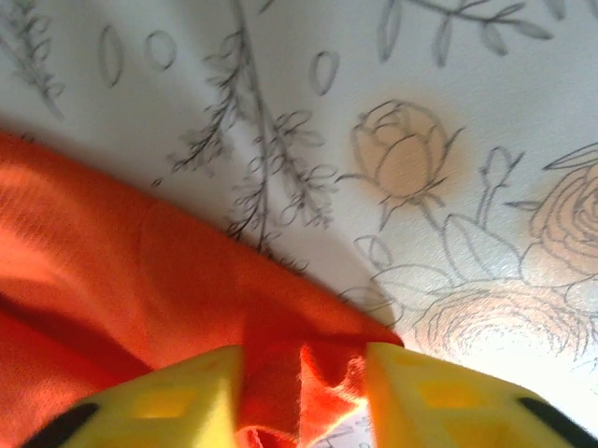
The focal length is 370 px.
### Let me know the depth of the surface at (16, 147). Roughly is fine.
9 centimeters.

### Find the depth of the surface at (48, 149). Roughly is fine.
9 centimeters.

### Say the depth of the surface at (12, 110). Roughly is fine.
8 centimeters.

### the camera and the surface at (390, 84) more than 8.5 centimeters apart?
No.

